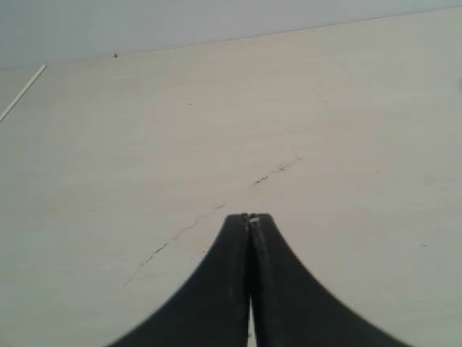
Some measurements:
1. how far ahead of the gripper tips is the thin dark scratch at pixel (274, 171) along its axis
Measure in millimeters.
250 mm
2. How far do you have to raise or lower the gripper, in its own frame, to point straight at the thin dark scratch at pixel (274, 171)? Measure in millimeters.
95 mm down
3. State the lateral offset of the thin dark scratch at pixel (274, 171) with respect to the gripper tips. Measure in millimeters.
28 mm to the right
